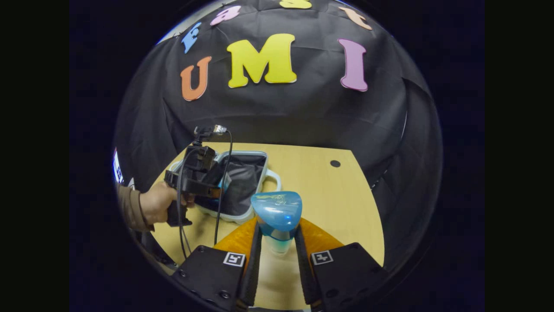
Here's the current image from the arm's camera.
### From the camera, how far is the blue bottle located at (277,212)?
A: 10 cm
B: 18 cm
A

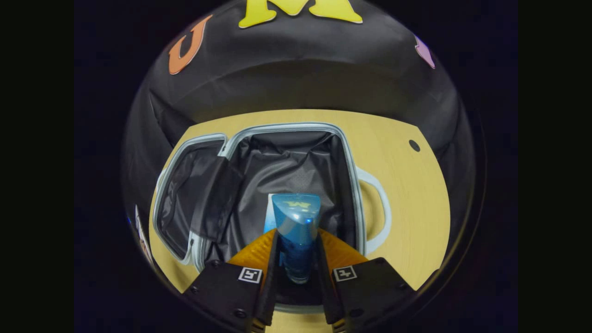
### From the camera, how far is the table located at (416,208)?
A: 13 cm
B: 25 cm
B

